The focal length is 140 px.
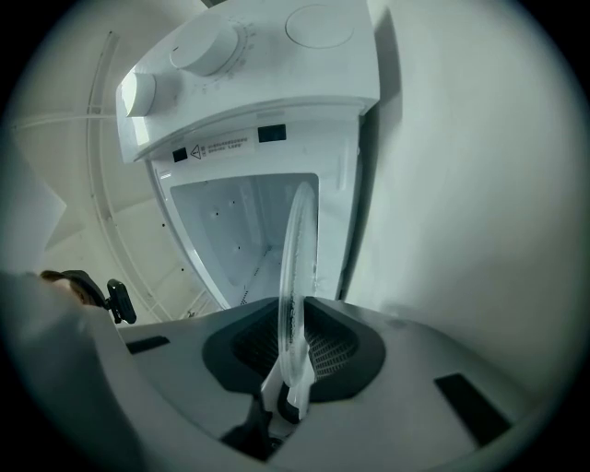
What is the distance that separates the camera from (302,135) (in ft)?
0.296

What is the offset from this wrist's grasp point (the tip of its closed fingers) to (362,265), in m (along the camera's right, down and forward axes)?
(0.078, -0.015, 0.036)

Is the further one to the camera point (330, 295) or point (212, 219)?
point (212, 219)

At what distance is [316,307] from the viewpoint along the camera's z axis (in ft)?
0.281

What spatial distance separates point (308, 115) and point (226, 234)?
0.894 ft

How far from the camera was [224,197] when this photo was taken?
0.269 m

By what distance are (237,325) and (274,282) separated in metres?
0.328

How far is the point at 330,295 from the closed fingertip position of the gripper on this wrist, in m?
0.100

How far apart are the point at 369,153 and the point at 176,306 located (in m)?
3.848

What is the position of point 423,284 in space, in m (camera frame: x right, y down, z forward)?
(0.059, 0.025, 0.050)

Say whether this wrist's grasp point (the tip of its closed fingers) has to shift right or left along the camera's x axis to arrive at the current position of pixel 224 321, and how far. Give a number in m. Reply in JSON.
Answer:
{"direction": "left", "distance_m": 0.033}

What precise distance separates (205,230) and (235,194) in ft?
0.463

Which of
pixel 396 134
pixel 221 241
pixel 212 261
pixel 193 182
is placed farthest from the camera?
pixel 221 241

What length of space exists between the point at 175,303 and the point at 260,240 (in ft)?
11.330

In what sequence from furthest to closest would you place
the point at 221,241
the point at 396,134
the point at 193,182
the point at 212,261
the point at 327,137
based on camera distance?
the point at 221,241
the point at 212,261
the point at 193,182
the point at 327,137
the point at 396,134

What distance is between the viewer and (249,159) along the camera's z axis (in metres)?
0.104

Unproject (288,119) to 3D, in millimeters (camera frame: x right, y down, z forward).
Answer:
(-7, -81, 84)

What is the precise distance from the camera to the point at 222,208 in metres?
0.266

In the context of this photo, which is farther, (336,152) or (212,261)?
(212,261)

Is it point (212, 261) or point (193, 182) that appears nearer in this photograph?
point (193, 182)

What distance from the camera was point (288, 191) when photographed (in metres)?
0.383

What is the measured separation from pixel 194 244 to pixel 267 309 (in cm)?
16.4

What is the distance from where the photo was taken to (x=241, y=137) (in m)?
0.095

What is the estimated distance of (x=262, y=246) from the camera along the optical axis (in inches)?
17.53

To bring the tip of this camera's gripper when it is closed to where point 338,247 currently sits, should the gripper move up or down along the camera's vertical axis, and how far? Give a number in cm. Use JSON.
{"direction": "up", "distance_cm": 3.7}

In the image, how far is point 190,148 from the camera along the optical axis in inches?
4.02

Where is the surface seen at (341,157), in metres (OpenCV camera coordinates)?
(0.033, -0.056, 0.095)
